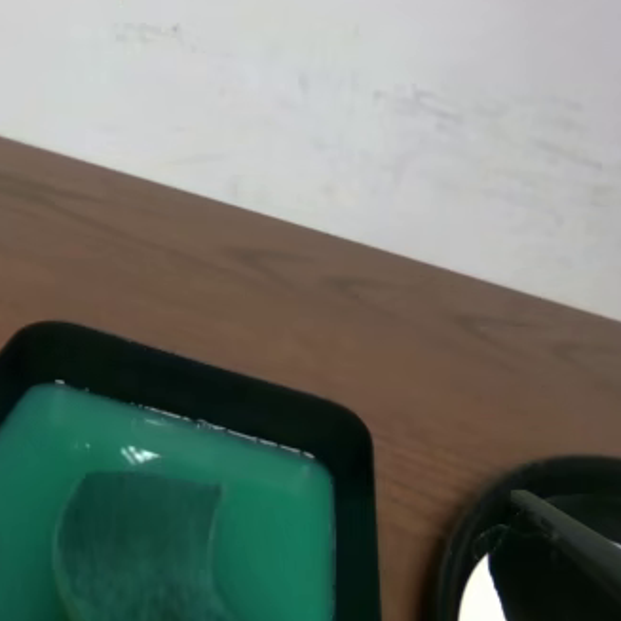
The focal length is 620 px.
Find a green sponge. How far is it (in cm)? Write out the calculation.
Pixel: (133, 530)
Opposite edges: (54, 558), (211, 558)
Apparent size = 211 - 54 = 157 px
True size ≈ 6.1 cm
Depth = focal length · true size / apparent size = 620 · 6.1 / 157 = 24.1 cm
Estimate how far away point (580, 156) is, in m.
0.54
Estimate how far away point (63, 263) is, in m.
0.45
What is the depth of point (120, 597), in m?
0.23
